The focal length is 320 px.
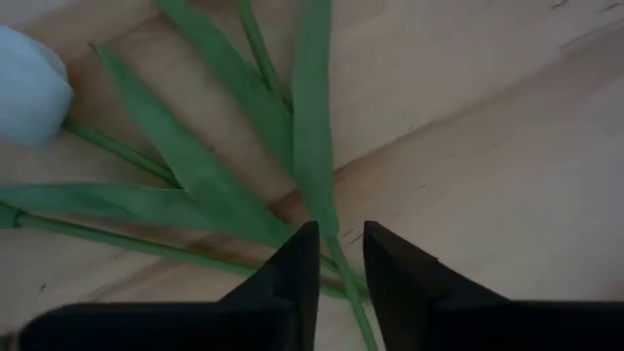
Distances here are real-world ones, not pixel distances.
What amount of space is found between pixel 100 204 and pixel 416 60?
13.2cm

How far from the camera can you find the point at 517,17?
0.129 metres

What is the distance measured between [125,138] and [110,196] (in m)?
0.021

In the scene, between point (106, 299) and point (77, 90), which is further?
point (106, 299)

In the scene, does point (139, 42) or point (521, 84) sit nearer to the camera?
point (139, 42)

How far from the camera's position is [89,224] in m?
0.120

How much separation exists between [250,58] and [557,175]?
0.149m

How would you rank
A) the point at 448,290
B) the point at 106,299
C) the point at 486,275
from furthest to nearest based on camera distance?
the point at 486,275, the point at 106,299, the point at 448,290

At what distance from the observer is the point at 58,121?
0.101 metres

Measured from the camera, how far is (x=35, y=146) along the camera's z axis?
0.113m

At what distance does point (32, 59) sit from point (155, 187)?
0.052 meters

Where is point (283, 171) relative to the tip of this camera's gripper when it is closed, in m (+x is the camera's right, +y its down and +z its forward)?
(-0.022, -0.022, 0.017)

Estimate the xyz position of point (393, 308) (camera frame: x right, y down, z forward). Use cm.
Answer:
(1.8, 2.9, 7.0)

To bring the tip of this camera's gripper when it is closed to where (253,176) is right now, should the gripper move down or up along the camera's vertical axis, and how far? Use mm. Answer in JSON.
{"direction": "up", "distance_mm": 20}

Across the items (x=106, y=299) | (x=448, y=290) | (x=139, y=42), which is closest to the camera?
(x=448, y=290)

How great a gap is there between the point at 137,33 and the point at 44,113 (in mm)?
39

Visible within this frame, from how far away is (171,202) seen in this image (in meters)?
0.116

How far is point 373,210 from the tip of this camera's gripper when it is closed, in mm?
33

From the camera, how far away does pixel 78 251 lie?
0.404 feet

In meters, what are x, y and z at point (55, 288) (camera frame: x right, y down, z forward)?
(-0.104, 0.044, 0.125)

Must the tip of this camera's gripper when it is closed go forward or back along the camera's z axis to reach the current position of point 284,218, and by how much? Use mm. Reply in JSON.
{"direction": "forward", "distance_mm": 21}

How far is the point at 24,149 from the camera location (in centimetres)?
11.3

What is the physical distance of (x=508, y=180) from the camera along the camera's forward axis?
0.146m

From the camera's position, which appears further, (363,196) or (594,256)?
(594,256)

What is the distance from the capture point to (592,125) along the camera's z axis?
0.146 metres

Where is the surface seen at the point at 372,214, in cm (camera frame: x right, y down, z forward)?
(2.6, 1.6, 13.9)

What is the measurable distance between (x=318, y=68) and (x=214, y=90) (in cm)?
3.9
